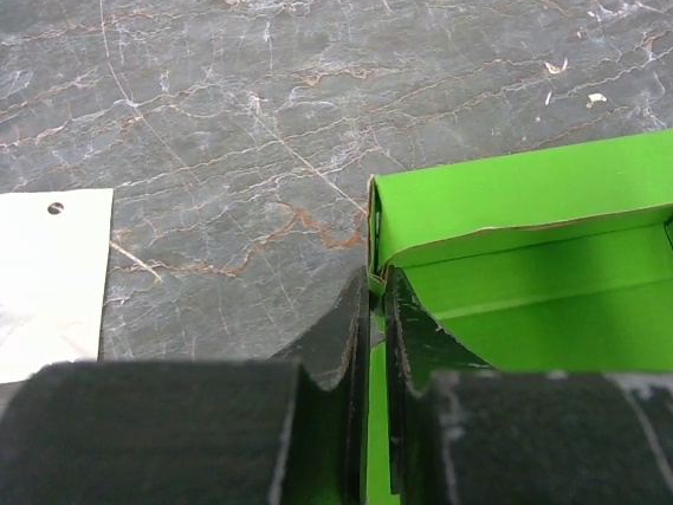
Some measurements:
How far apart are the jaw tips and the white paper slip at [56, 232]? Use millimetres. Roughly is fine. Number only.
144

